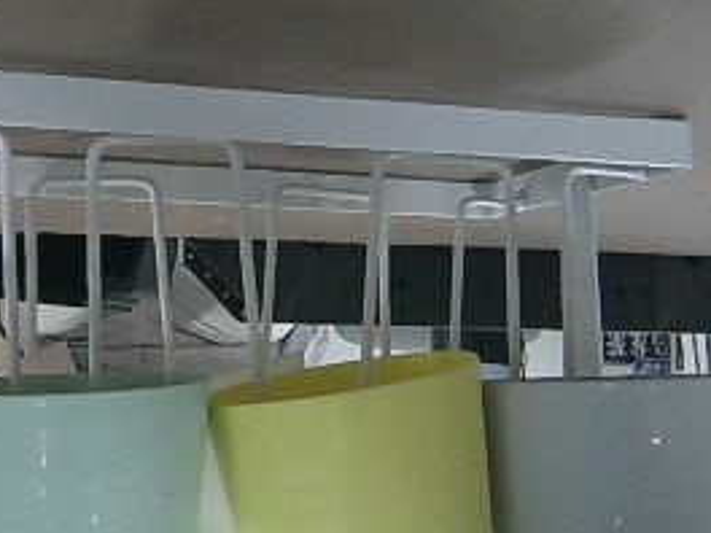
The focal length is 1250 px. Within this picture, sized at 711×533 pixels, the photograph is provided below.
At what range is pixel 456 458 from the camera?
32.0 cm

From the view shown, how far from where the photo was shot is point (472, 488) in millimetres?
325

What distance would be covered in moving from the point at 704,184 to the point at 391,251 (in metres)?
0.256

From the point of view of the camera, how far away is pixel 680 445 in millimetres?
330

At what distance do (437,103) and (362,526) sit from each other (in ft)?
0.383

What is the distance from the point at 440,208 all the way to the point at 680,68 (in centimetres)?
18.4

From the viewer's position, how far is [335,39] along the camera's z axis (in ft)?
0.947

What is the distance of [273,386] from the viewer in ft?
1.203

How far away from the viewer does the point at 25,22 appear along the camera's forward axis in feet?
0.885

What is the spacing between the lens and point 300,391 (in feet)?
1.199

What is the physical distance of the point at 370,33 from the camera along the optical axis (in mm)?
284

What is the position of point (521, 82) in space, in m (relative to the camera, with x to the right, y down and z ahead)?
(0.044, -0.049, 0.334)

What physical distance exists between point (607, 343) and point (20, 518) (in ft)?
2.160

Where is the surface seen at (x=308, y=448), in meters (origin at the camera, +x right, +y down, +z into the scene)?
(-0.012, 0.044, 0.310)

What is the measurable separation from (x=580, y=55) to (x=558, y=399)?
8.8 cm

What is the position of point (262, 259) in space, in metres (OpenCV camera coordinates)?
(-0.053, -0.004, 0.719)

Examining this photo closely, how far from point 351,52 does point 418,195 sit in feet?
0.635

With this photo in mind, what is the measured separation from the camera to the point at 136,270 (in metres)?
0.724
